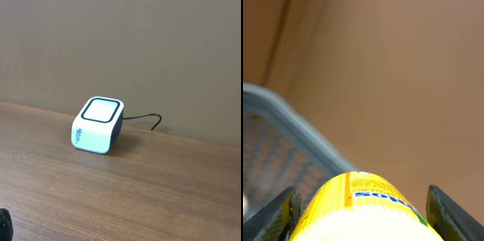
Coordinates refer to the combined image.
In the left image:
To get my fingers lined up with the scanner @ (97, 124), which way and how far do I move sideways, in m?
left 0.067 m
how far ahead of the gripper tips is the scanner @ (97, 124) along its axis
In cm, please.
39.4 cm
